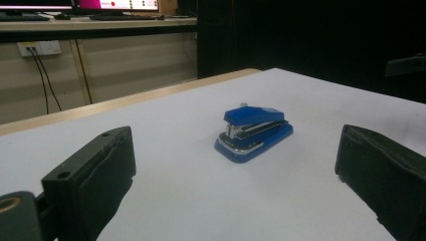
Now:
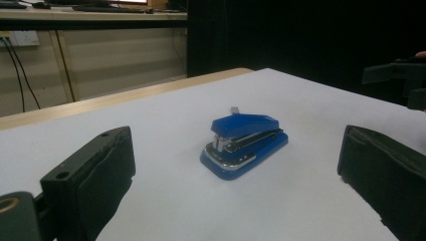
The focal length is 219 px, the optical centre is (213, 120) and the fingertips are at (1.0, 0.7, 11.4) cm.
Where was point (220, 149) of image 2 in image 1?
[232, 136]
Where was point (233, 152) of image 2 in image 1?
[243, 139]
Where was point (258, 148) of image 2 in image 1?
[266, 136]
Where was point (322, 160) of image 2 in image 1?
[324, 147]
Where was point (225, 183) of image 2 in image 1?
[236, 165]
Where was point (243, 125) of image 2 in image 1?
[252, 115]
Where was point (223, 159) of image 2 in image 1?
[235, 145]
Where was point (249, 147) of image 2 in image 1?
[257, 135]
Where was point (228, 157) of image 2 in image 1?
[239, 143]
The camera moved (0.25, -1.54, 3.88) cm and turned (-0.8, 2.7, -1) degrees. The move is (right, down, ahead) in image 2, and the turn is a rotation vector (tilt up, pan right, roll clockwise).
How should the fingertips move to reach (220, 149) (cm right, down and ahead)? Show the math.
Same point in image 1: (232, 136)
Lens distortion: small
Corrected for the turn = (232, 136) rotated by (0.8, -2.7, 1) degrees = (221, 133)
Parallax in y = 133 - 149 = -16 px
Pixels from centre = 133 - 120 = 13 px
Depth = (focal length * move down - pixels from centre * move ahead) / parallax = (219 * (-1.54) - 13 * 3.88) / (-16) = (-337.26 - 50.44) / (-16) = -387.7 / (-16) = 24.2 cm
Right of the camera = (x - centre x) * depth / focal length = (220 - 213) * 24.2 / 219 = 0.8 cm
Down from the camera = (y - centre y) * depth / focal length = (149 - 120) * 24.2 / 219 = 3.2 cm
From the fingertips = (right, down, depth) - fingertips = (0.8, 3.2, 24.2) - (1.0, 0.7, 11.4) = (-0.2, 2.5, 12.8) cm
Is that point where the fingertips would close? no
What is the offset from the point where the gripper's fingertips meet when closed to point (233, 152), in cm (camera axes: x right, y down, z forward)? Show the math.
Same point in image 1: (243, 139)
Lens distortion: small
Corrected for the turn = (243, 139) rotated by (0.8, -2.7, 1) degrees = (232, 136)
Parallax in y = 136 - 152 = -16 px
Pixels from centre = 136 - 120 = 16 px
Depth = (focal length * move down - pixels from centre * move ahead) / parallax = (219 * (-1.54) - 16 * 3.88) / (-16) = (-337.26 - 62.08) / (-16) = -399.34 / (-16) = 25.0 cm
Right of the camera = (x - centre x) * depth / focal length = (233 - 213) * 25.0 / 219 = 2.3 cm
Down from the camera = (y - centre y) * depth / focal length = (152 - 120) * 25.0 / 219 = 3.7 cm
From the fingertips = (right, down, depth) - fingertips = (2.3, 3.7, 25.0) - (1.0, 0.7, 11.4) = (1.3, 3.0, 13.6) cm
Is that point where the fingertips would close? no
